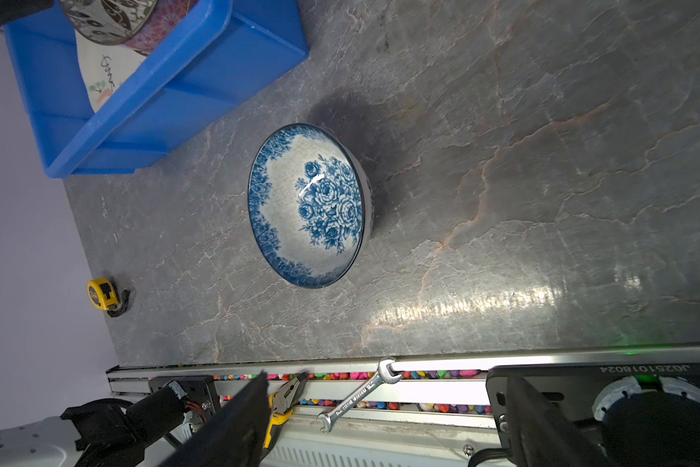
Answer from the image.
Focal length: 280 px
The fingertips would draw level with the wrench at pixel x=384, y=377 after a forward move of 12 cm.
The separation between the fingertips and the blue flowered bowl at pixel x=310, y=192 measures 20 cm.
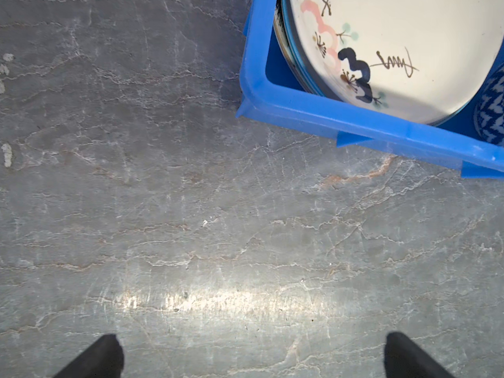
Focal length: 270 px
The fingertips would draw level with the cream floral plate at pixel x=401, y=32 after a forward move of 20 cm.
